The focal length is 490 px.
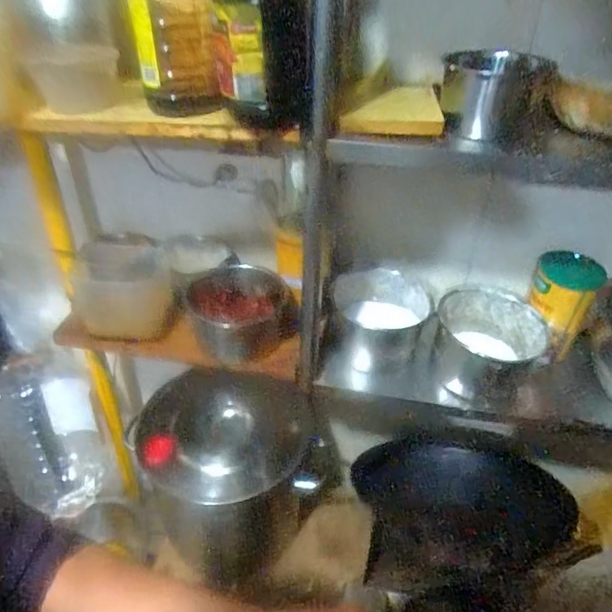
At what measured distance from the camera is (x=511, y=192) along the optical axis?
768 mm

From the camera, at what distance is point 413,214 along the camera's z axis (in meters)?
0.80

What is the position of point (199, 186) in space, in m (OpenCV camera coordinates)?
(-0.210, -0.235, 0.954)

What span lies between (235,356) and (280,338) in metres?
0.09

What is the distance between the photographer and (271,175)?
892 mm

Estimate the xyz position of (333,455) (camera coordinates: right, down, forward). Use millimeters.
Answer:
(58, 320, 1039)

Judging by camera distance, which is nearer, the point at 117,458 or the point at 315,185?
the point at 315,185

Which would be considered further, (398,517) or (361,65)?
(398,517)

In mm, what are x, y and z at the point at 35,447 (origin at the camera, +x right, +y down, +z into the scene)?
(-555, 290, 994)

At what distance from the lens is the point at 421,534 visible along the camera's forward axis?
3.625 feet

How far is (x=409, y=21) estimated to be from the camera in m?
0.76

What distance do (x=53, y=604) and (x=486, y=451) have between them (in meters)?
0.94

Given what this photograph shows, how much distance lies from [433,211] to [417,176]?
0.10 metres

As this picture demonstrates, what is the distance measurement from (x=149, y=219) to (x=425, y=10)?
0.70 m

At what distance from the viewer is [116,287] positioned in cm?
84.6

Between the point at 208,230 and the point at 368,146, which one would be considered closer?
the point at 368,146

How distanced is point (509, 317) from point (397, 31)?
1.703 ft

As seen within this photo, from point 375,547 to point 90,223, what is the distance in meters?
0.98

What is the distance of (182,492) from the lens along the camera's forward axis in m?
0.90

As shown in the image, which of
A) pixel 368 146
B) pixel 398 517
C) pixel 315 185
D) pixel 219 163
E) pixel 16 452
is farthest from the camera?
pixel 398 517

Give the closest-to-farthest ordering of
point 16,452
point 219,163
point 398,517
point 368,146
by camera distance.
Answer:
1. point 368,146
2. point 219,163
3. point 16,452
4. point 398,517

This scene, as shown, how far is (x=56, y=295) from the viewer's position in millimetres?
1100

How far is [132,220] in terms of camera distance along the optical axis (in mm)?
1122
